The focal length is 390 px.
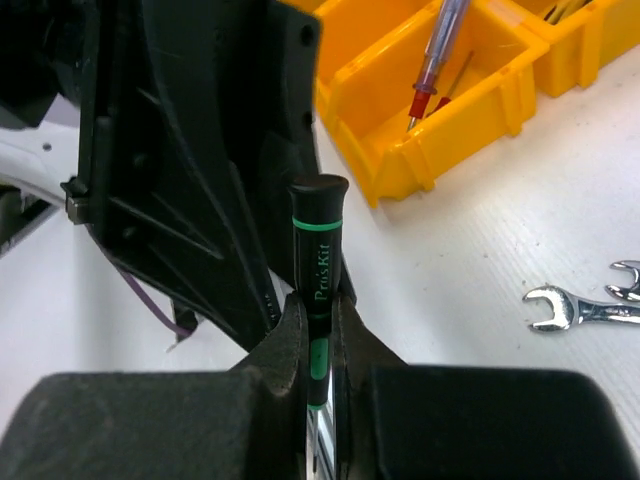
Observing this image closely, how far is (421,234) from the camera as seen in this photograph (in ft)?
1.176

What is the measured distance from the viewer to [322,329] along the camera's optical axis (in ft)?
0.440

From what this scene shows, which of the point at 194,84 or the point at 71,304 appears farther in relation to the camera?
the point at 71,304

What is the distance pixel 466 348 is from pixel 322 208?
0.231 meters

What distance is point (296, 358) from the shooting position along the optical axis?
0.085m

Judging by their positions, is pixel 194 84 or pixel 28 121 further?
pixel 28 121

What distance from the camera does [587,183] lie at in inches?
12.09

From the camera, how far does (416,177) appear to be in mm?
344

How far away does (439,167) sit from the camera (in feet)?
1.174

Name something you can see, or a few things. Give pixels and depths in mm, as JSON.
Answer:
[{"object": "red-collared driver", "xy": [432, 62], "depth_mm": 350}, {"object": "green-banded screwdriver", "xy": [320, 260], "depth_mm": 126}]

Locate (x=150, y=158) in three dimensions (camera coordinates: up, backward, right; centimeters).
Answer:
(2.9, -13.5, -6.0)

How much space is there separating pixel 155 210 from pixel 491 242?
0.892 ft

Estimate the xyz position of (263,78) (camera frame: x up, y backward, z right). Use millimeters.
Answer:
(63, -151, -24)

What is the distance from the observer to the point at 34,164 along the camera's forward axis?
1.075ft

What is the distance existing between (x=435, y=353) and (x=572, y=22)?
0.266 meters

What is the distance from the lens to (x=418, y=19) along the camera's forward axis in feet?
1.180

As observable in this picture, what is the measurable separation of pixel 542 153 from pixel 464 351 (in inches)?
7.16

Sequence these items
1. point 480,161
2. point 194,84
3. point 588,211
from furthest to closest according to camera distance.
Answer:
point 480,161, point 588,211, point 194,84
